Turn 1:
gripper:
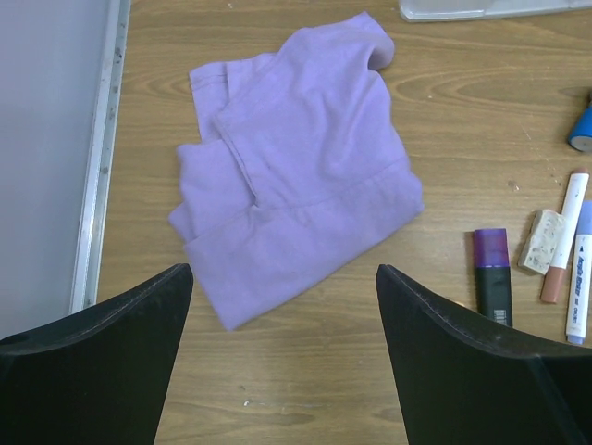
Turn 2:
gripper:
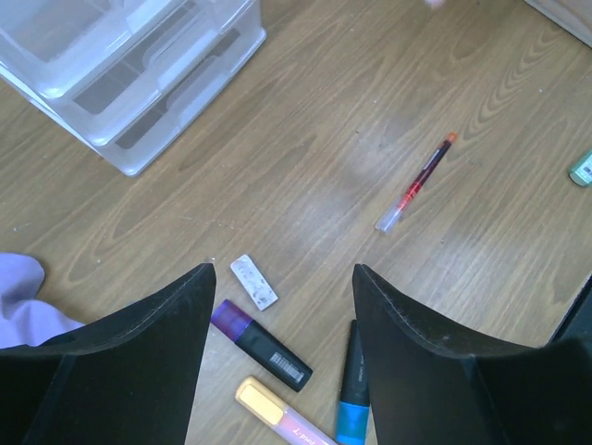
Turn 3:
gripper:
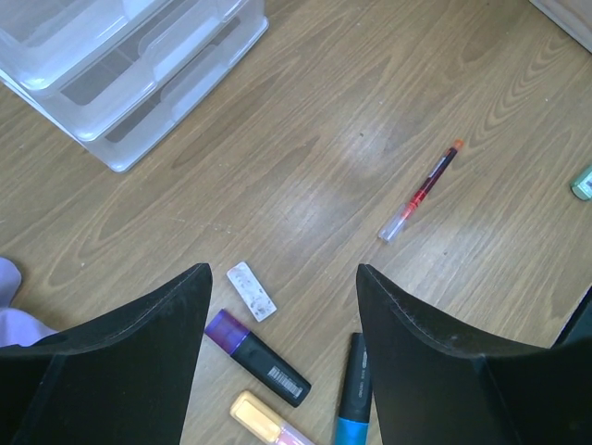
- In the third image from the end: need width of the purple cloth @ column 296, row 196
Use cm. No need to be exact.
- The purple cloth @ column 296, row 196 is roughly 20 cm across.
